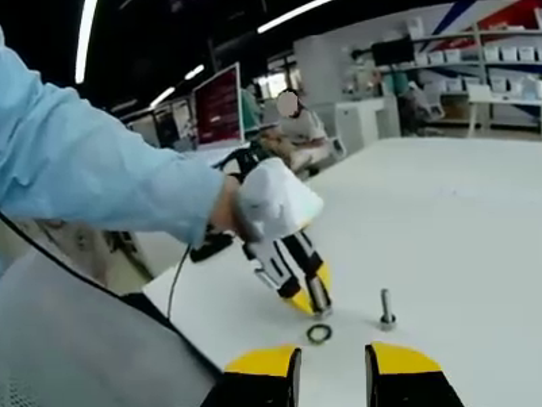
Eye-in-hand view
how far is the spot at pixel column 285, row 203 from the spot at pixel column 525, row 20 in real life
(Unit: centimeters) Just the number.
618.5
Camera-to-spot at pixel column 502, row 367 range? (Unit: centimeters) Just the number.
18.5
Say the depth of the spot at pixel column 408, row 294. (Unit: centimeters) Just the number.
34.8
What depth does the camera see the spot at pixel column 525, row 20 at? (Unit: centimeters) Just the number.
281.8
I want the one farther from the camera, the spot at pixel column 434, row 54 or the spot at pixel column 285, row 203.
spot at pixel column 434, row 54
